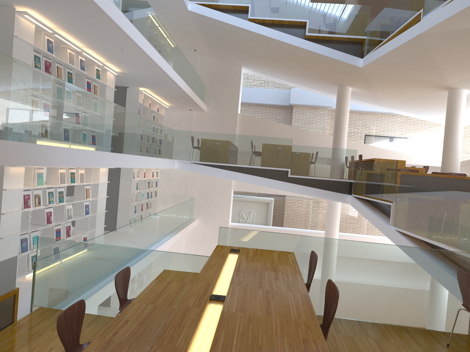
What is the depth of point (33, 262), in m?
6.383
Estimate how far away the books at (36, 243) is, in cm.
638.5
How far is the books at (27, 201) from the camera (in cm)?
605.4
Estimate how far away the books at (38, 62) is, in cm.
602.7
